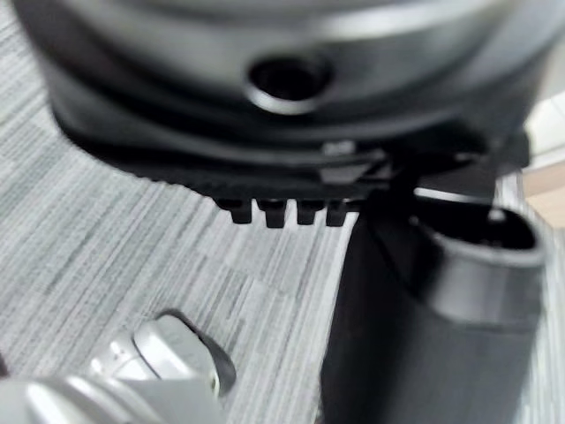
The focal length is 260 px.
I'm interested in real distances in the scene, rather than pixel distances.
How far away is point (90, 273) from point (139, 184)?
185 mm

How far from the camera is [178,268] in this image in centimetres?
53.9

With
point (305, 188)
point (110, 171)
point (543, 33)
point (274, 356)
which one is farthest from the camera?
point (274, 356)

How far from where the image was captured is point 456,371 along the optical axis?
40 mm

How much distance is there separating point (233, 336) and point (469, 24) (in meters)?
0.616

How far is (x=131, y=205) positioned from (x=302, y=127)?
567 mm

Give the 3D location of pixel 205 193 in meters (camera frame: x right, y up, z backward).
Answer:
(-0.026, 0.011, -0.078)

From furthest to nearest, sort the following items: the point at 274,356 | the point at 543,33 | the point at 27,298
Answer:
the point at 274,356 → the point at 27,298 → the point at 543,33

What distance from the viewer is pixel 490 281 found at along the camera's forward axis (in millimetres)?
36

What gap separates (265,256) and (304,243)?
11.8 cm

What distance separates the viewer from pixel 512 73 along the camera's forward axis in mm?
39

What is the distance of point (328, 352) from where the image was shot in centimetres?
7.2

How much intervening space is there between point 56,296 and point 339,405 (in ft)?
1.834

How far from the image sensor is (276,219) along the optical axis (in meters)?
0.117

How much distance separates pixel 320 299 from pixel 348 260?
2.166ft

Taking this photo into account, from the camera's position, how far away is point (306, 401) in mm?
633

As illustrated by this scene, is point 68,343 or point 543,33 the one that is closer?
point 543,33

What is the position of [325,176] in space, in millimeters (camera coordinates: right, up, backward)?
(8, 13, -63)

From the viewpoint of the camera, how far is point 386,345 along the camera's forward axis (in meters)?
0.045

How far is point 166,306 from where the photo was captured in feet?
1.700

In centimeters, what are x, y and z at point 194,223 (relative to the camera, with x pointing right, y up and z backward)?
(-21.5, 1.5, -56.7)

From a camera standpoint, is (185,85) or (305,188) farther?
(305,188)
